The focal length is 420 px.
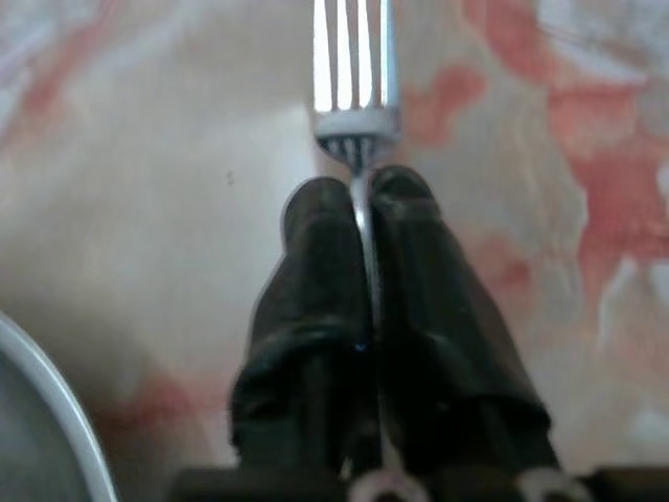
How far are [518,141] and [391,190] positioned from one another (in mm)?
89

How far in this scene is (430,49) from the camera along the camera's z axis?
171mm

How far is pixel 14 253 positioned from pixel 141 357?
6.1cm

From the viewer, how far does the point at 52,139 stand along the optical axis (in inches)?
6.39

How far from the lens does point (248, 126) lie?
16.0cm

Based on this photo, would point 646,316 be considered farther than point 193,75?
No

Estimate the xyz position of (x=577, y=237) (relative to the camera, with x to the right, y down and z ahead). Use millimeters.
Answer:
(83, -4, 145)

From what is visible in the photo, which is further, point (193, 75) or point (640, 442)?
point (193, 75)

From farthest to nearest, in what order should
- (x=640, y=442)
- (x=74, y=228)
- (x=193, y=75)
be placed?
(x=193, y=75) > (x=74, y=228) > (x=640, y=442)

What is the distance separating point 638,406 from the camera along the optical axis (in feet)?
0.419

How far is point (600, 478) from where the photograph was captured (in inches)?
2.24

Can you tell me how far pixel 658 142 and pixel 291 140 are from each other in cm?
13.6

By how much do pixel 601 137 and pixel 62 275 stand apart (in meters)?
0.199

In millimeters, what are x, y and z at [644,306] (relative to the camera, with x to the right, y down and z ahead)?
(100, 19, 137)

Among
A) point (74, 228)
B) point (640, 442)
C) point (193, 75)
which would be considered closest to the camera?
point (640, 442)

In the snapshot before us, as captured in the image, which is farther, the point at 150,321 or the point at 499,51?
the point at 499,51

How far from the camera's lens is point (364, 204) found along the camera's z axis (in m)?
0.101

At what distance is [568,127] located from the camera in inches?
6.25

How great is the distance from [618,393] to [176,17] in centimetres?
21.7

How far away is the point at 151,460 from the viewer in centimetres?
12.3

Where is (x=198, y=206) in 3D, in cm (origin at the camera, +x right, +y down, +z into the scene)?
(-4.8, -1.5, 14.9)

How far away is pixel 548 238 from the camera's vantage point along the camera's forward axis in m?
0.145
